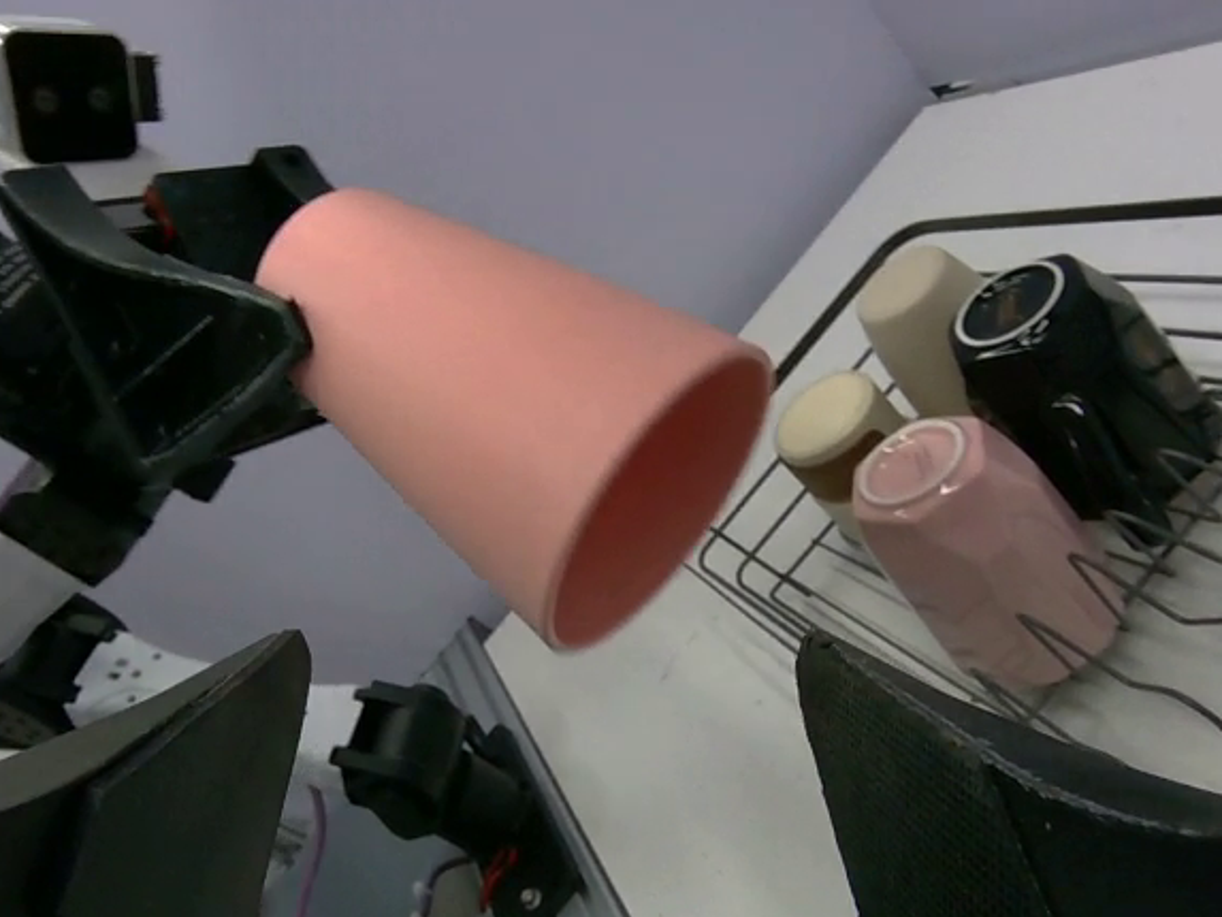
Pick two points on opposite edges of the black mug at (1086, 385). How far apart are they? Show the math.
Real size ≈ 11.7 cm
Edge pixels: (986, 285), (1185, 484)
Apparent size = √((1185 − 986)² + (484 − 285)²) = 281 px
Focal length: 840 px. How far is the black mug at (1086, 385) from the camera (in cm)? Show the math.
Distance from the camera = focal length × real size / apparent size = 840 × 11.7 / 281 = 35.0 cm
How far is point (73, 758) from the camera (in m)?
0.09
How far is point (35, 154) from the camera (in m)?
0.27
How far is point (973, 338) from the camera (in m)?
0.37
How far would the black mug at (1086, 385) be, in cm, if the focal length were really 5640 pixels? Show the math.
Distance from the camera = focal length × real size / apparent size = 5640 × 11.7 / 281 = 234.8 cm
